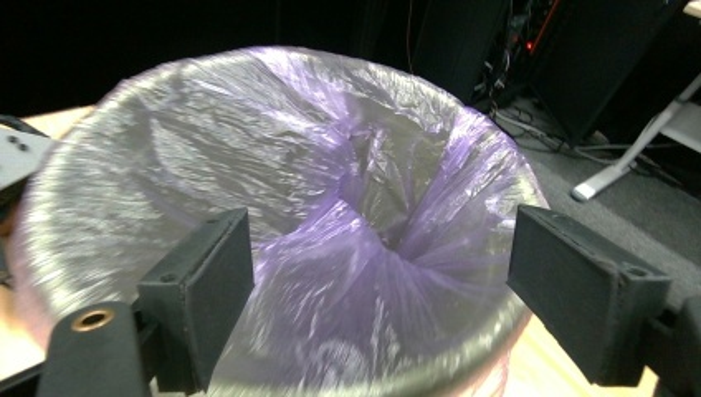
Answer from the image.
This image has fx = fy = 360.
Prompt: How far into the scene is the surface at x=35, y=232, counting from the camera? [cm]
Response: 12.4

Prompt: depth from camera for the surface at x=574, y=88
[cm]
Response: 157.4

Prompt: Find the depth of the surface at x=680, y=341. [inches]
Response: 2.2

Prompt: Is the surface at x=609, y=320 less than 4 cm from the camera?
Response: no

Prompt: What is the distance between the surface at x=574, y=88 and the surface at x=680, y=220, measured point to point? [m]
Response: 0.703

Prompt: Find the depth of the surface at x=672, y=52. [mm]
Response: 1364

